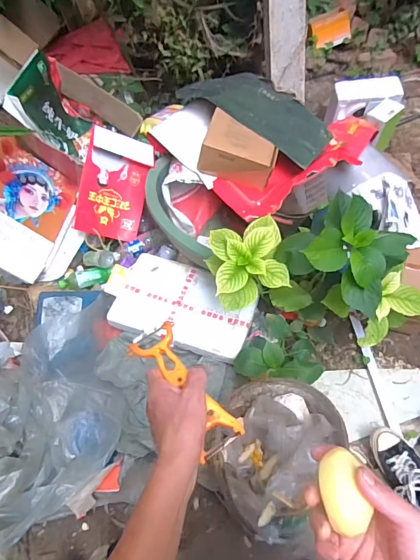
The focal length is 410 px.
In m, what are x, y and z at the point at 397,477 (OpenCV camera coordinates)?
(0.465, 0.491, 1.016)

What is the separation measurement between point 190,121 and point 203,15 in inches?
15.58

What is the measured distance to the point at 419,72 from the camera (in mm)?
1919

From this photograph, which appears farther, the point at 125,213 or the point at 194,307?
the point at 125,213

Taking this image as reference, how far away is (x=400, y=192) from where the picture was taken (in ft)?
4.418

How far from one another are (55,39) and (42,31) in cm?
5.6

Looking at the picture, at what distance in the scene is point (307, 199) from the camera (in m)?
1.324

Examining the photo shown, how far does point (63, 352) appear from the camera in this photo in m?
1.227

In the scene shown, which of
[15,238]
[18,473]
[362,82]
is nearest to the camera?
[18,473]

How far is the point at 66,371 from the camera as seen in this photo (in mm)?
1247

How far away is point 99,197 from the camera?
4.598ft

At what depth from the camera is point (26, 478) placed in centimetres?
106.1

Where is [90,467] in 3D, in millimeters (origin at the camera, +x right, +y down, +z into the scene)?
(-338, 528, 1139)

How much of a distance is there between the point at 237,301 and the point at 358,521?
705mm

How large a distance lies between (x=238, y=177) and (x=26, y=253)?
0.778 m

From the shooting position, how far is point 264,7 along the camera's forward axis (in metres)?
1.289

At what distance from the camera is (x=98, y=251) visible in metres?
1.431

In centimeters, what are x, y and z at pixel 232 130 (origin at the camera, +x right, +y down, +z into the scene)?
(6.9, -46.1, 126.0)

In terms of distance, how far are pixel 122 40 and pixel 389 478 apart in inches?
66.84

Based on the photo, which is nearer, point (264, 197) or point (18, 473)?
point (18, 473)

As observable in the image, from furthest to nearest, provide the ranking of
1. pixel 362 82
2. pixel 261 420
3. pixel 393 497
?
pixel 362 82 > pixel 261 420 > pixel 393 497

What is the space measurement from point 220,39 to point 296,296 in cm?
104.2

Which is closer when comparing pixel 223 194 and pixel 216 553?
pixel 216 553
